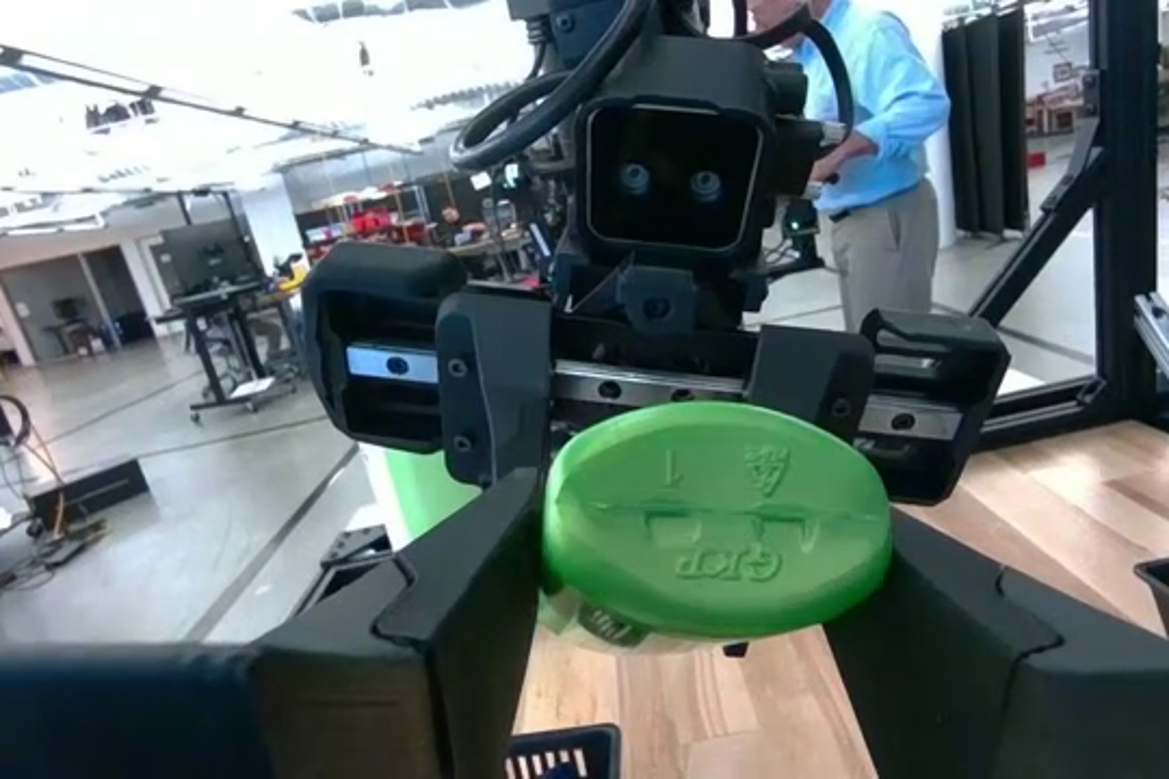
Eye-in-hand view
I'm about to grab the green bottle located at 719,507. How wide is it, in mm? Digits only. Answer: 28
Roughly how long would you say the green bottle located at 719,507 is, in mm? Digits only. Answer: 40
